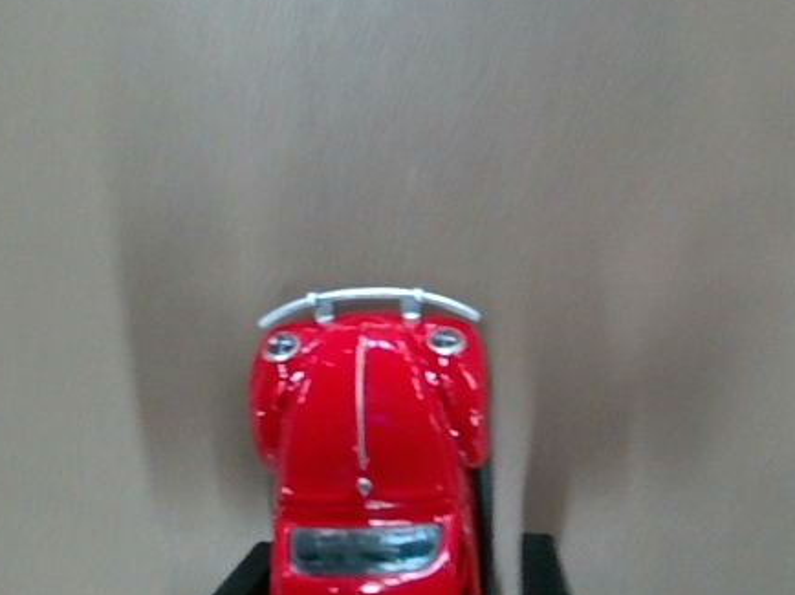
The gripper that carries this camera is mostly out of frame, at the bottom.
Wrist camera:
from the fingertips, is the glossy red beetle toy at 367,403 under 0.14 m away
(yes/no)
Yes.

